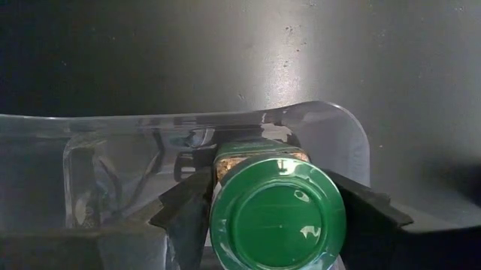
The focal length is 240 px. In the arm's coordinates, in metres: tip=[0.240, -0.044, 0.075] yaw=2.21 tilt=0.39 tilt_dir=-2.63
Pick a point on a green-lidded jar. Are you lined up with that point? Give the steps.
Green-lidded jar: at (278, 214)
Spot straight below the gripper: (268, 178)
Gap right in the picture ≈ -0.002 m
Gap up in the picture ≈ -0.006 m
Picture right, in the arm's axes = (cos(yaw), sin(yaw)) = (cos(2.21), sin(2.21)) = (-0.597, 0.803)
Picture up, in the arm's axes = (-sin(yaw), cos(yaw)) = (-0.803, -0.597)
Move = gap right × picture right + gap up × picture up = -0.002 × (-0.597, 0.803) + (-0.006) × (-0.803, -0.597) = (0.006, 0.002) m
New position = tip + move = (0.240, -0.044) + (0.006, 0.002) = (0.246, -0.042) m
Length of the move = √(0.006² + 0.002²) = 0.006 m
Lined up (within 0.02 m)? 0.006 < 0.02, so yes
